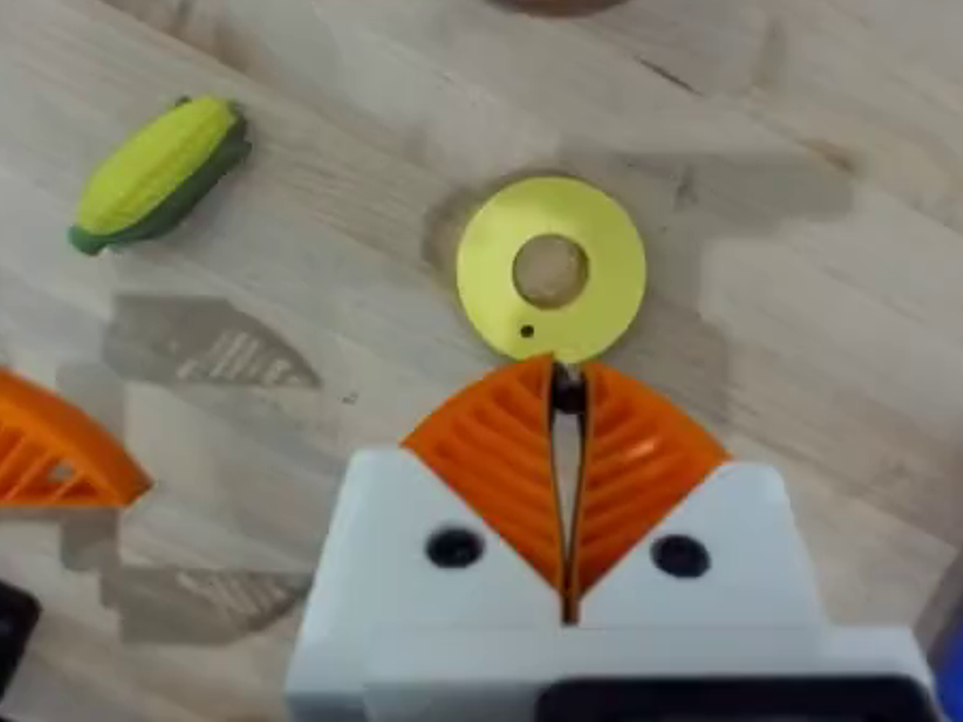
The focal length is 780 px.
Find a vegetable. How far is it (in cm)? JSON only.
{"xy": [161, 167], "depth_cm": 33.7}
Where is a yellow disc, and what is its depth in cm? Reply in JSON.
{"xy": [549, 272], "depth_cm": 37.4}
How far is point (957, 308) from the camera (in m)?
0.38
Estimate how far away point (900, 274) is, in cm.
38.0
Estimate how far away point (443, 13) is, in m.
0.36
